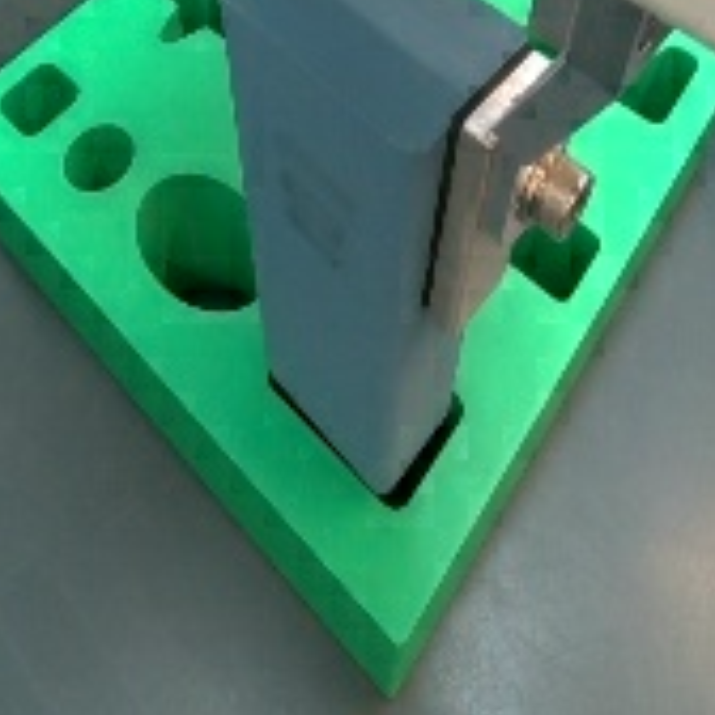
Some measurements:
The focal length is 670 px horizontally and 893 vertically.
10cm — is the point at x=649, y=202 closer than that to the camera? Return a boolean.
false

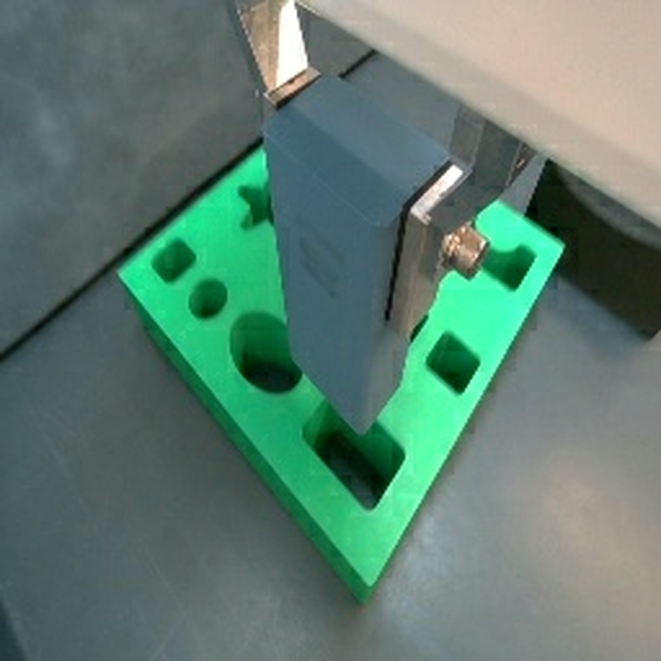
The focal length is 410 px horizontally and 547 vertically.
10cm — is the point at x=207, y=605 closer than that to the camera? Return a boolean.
false

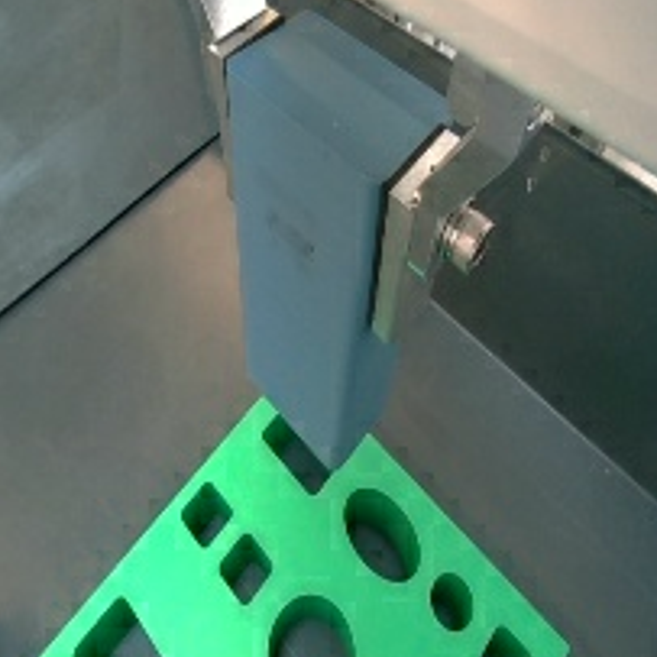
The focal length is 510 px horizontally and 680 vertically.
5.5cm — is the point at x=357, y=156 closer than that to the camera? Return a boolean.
false

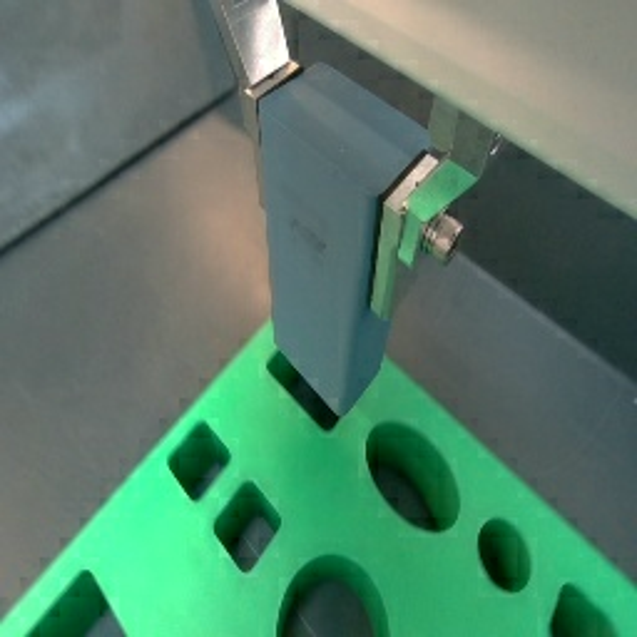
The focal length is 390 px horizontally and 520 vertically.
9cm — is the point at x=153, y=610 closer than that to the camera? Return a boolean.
false

